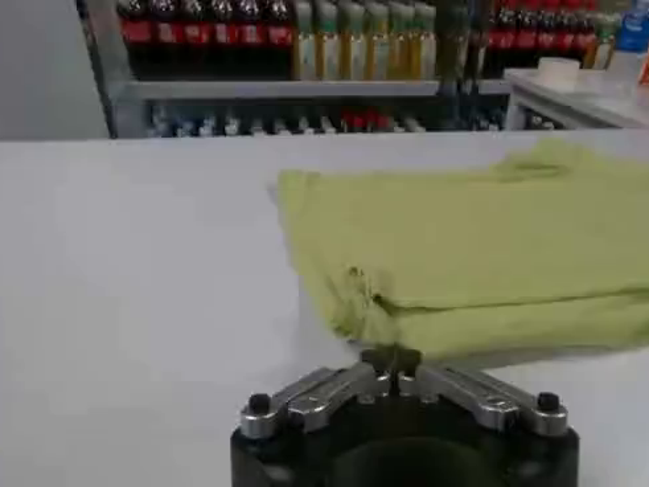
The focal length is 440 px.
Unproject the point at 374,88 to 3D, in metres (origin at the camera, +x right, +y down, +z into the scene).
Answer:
(0.150, -0.455, 1.276)

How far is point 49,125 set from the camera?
5.815 ft

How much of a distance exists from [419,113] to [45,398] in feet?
4.693

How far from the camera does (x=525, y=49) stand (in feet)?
4.382

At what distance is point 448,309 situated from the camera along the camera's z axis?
27.8cm

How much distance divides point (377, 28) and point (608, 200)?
100.6cm

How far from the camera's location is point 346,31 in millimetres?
1247

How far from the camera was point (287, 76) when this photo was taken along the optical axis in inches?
49.86

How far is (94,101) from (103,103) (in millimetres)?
719

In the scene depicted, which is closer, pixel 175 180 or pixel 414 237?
pixel 414 237

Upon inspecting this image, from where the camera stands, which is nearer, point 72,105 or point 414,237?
point 414,237

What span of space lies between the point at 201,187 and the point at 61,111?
160.4 cm

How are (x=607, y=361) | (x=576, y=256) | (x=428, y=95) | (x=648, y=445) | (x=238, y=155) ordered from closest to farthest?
(x=648, y=445) < (x=607, y=361) < (x=576, y=256) < (x=238, y=155) < (x=428, y=95)

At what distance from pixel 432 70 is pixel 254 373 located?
1.274 meters

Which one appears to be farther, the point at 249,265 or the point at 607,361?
the point at 249,265

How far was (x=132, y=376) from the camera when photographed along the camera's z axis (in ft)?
0.804

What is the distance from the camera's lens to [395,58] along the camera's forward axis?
1.289 metres

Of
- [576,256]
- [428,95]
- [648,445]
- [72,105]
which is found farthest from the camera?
[72,105]

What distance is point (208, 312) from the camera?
11.48 inches

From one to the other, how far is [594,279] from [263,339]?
240mm

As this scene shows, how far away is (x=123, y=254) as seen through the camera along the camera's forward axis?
354 mm

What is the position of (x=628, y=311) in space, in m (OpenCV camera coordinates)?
(0.202, 0.045, 0.271)

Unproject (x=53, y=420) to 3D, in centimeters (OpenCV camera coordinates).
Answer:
(-13.1, 8.6, 22.2)
